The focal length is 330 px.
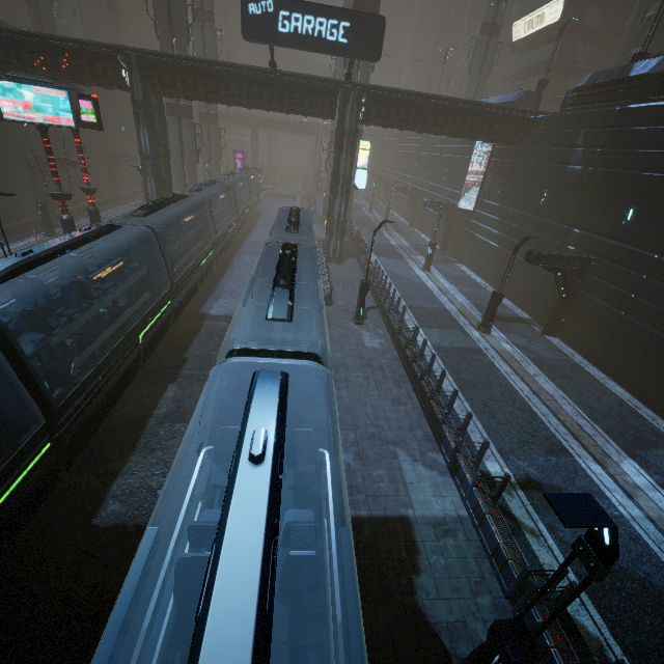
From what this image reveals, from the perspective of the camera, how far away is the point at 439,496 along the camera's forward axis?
9680 millimetres

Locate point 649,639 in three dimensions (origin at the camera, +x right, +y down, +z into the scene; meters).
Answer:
(6.91, 6.68, 7.21)

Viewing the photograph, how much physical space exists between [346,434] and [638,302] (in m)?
15.1

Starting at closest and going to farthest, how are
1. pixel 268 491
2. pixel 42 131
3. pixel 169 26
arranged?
1. pixel 268 491
2. pixel 42 131
3. pixel 169 26

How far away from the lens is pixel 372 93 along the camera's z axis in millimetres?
21547

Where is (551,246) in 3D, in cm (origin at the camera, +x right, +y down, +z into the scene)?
(1382, -539, 2091)

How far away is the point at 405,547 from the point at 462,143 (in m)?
37.1

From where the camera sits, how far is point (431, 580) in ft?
25.3

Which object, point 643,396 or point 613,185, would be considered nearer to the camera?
point 643,396

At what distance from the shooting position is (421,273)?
28.2 meters

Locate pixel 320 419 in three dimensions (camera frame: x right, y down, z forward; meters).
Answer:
(-0.26, 1.87, 7.10)

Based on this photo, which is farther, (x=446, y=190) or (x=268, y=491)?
(x=446, y=190)

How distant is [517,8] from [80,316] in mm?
82972

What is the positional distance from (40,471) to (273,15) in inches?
899

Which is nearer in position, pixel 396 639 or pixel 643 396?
pixel 396 639

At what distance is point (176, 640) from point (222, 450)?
2.37 meters

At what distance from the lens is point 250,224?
41.0 metres

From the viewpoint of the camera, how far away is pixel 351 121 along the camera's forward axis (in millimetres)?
24953

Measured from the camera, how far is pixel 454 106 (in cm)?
2220

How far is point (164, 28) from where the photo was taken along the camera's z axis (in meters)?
27.0

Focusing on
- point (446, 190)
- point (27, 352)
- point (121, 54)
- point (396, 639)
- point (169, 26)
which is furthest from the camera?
point (446, 190)

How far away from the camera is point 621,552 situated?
8.84 m

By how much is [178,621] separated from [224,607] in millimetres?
1795
